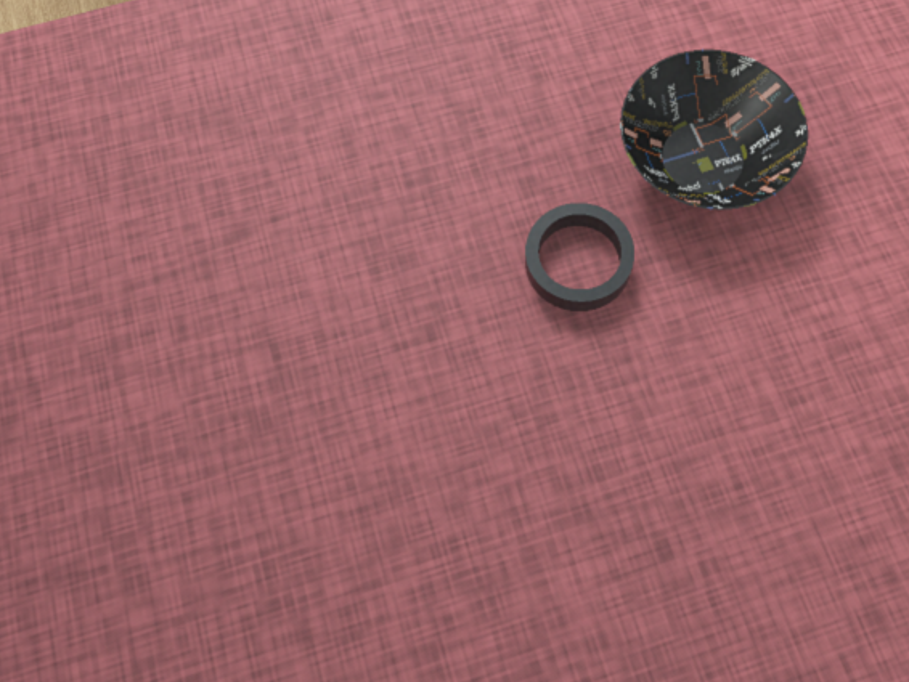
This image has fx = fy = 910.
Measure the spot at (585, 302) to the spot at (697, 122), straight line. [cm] 23.4
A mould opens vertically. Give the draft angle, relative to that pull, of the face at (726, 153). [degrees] 90
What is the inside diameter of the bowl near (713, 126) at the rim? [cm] 16.9
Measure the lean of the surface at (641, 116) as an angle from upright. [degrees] 40
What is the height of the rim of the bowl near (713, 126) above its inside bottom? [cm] 5.3
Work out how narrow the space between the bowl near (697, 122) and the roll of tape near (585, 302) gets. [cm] 4.3
